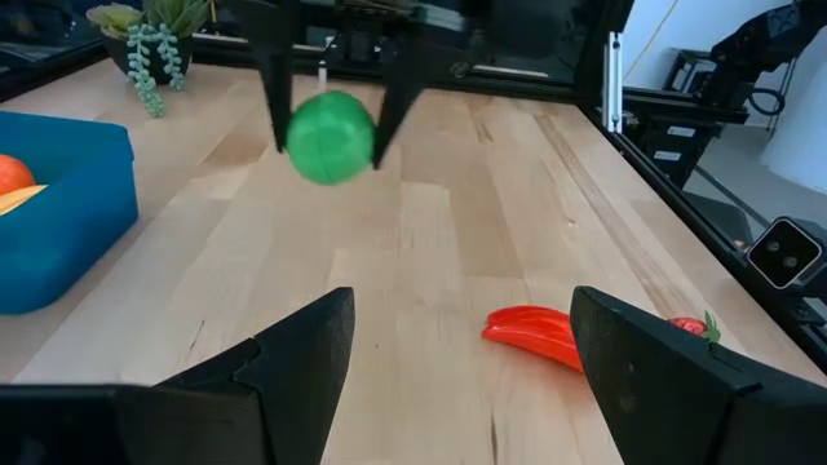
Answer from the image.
Q: Suppose a tracker confused the two and placed the red pepper at (530,327) at the orange at (16,175)'s location. In the image, is its error toward the right or left?
A: Left.
Q: If you reflected this image in a mirror held along its side edge, would the reflection show the orange at (16,175) to the left or right of the red pepper at (530,327)?
A: Right.
Q: Scanning this photo from top to bottom, which do you reach first, the orange at (16,175) or the red pepper at (530,327)?
A: The orange.
